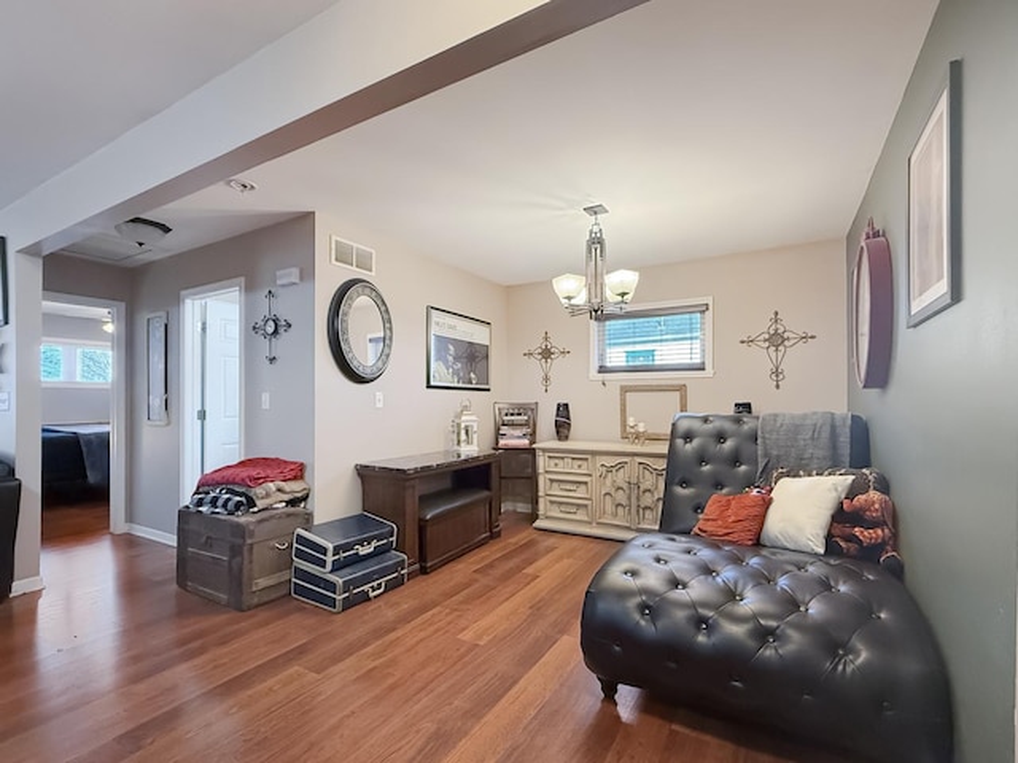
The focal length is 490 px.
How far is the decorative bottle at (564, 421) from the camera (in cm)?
487.9
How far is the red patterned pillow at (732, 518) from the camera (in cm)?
232.8
